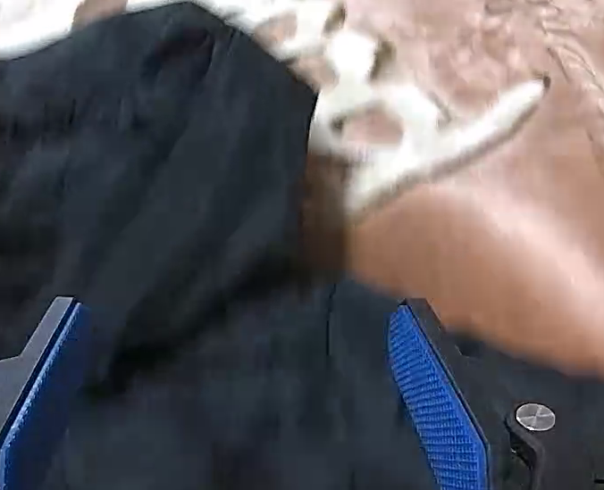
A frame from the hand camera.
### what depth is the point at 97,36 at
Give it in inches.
14.4 in

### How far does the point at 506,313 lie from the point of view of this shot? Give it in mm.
252 mm

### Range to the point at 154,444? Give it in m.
0.217 m

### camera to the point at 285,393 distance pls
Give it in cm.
22.2 cm

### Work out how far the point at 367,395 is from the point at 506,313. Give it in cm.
8.4 cm

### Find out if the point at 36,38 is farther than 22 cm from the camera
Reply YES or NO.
YES

